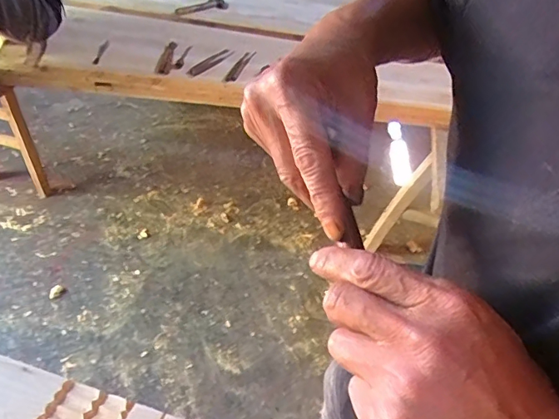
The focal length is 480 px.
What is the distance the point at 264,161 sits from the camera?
7.791ft

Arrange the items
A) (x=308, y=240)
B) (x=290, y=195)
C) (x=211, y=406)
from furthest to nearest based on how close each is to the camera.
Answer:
(x=290, y=195)
(x=308, y=240)
(x=211, y=406)

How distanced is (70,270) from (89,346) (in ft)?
1.143

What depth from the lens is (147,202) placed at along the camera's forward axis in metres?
2.095

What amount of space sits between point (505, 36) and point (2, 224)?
2.008 m

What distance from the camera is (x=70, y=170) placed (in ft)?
7.169

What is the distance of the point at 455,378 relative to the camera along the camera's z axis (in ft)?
0.737

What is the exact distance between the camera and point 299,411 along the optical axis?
4.762 ft

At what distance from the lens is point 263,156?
2.434 m

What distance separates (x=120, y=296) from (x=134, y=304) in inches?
2.60

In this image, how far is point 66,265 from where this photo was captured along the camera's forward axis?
173.7cm

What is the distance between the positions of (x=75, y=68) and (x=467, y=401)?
5.849ft

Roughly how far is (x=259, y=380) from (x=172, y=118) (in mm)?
1672

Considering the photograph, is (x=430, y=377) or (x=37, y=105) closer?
(x=430, y=377)

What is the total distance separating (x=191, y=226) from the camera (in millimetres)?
2000

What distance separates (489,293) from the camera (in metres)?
0.280

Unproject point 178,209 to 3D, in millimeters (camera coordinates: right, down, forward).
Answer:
(-441, -2, 2076)

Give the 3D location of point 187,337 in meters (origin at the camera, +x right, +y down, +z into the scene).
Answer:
(-0.305, 0.425, 1.579)

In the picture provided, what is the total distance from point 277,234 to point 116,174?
0.825m

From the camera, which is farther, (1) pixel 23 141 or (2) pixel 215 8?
(2) pixel 215 8

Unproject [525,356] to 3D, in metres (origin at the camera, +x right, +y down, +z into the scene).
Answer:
(0.118, 0.071, 0.241)

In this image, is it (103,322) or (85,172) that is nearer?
(103,322)

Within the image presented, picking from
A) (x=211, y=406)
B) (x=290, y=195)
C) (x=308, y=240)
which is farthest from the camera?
(x=290, y=195)
